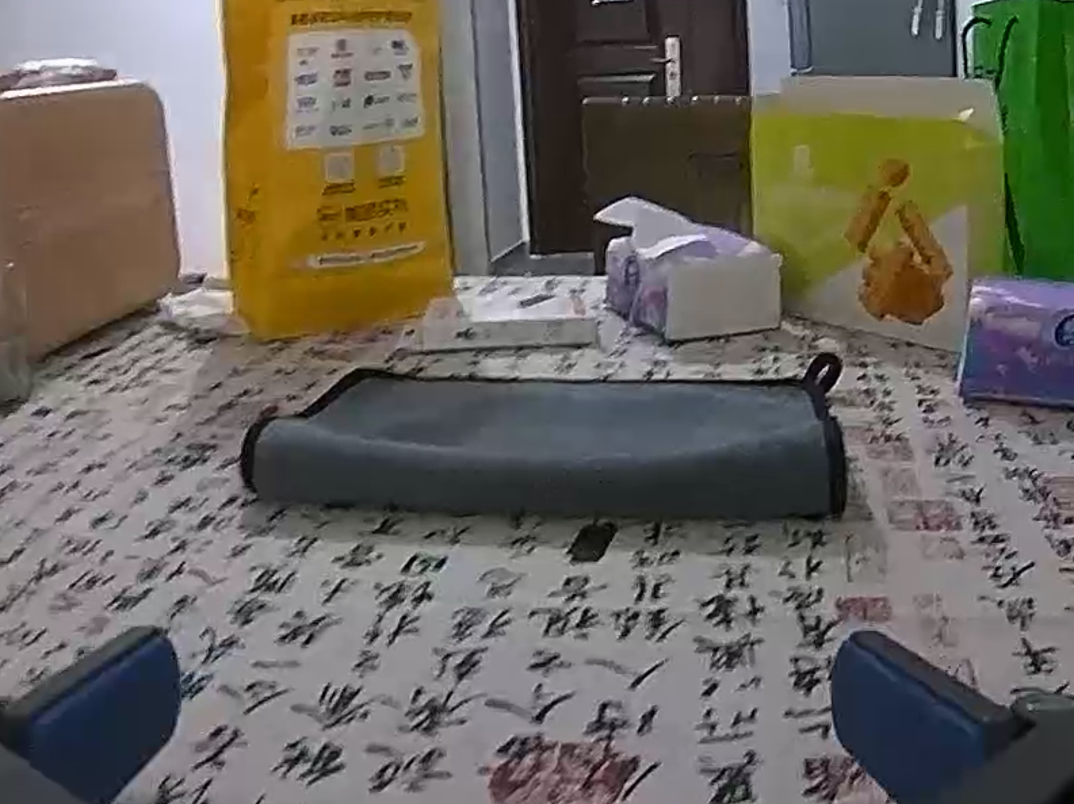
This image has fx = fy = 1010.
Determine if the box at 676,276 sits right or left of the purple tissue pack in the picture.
Left
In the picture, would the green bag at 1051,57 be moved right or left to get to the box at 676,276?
Left
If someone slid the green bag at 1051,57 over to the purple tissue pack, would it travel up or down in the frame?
Down
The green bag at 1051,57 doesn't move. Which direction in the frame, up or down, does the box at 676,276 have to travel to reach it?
Up
